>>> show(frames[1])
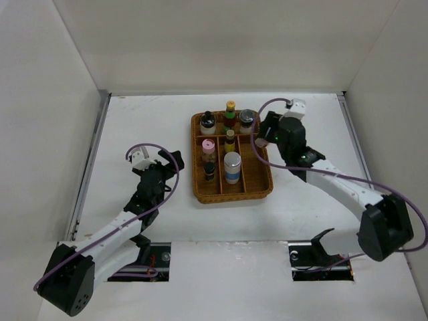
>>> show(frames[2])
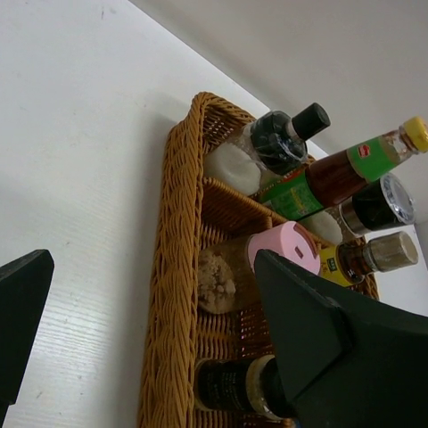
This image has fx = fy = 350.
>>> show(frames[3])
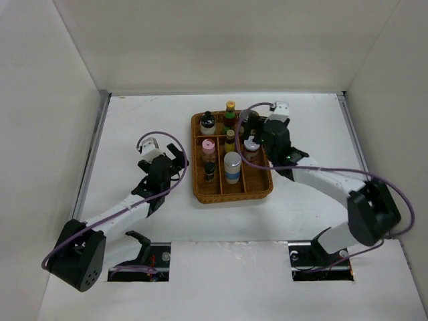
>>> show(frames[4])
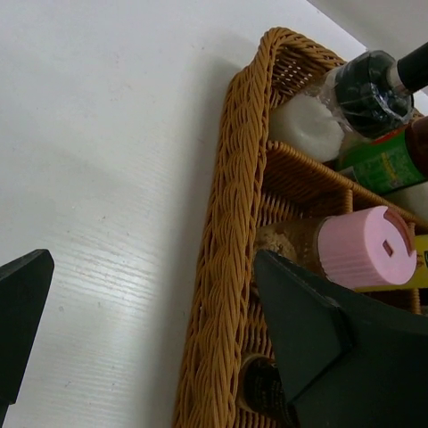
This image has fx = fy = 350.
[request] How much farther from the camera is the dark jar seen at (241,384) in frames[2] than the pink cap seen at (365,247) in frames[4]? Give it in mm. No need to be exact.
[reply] 42 millimeters
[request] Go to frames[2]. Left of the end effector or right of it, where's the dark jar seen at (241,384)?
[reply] right
